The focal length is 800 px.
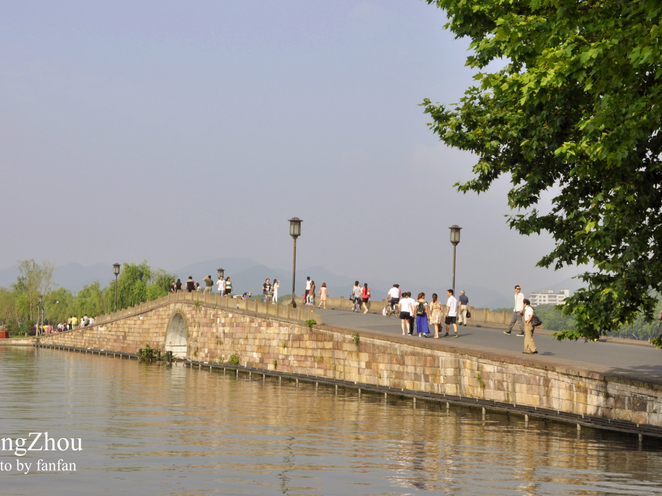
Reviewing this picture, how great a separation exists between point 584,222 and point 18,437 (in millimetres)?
11098

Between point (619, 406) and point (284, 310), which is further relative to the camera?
point (284, 310)

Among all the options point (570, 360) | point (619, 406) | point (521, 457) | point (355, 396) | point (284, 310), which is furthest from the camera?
point (284, 310)

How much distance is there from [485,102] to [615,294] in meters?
7.83

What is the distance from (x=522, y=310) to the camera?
23831 millimetres

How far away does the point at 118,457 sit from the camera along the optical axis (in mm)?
12229

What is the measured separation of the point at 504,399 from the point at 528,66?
769 cm

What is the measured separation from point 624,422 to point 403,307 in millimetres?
10659

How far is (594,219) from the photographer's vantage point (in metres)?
12.8

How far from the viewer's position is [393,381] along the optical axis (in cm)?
2258

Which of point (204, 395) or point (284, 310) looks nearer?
point (204, 395)

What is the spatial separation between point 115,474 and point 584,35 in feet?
28.5

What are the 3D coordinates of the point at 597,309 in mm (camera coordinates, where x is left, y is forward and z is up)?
(-4125, 12522, -958)

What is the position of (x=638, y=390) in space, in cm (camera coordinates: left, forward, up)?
(-555, 1463, -257)

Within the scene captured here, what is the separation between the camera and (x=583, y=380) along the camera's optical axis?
52.4 ft

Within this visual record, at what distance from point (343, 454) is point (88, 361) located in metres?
35.7

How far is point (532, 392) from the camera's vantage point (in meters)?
17.3

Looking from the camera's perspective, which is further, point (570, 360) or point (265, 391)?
point (265, 391)

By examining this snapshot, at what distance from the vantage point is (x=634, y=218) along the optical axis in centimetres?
1200

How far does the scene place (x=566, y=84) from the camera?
11959 mm

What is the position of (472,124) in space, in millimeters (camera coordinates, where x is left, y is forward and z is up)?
(-3323, 18848, 2925)

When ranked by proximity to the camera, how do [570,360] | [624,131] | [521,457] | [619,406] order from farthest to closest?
1. [570,360]
2. [619,406]
3. [521,457]
4. [624,131]

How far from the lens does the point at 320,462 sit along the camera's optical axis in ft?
39.4
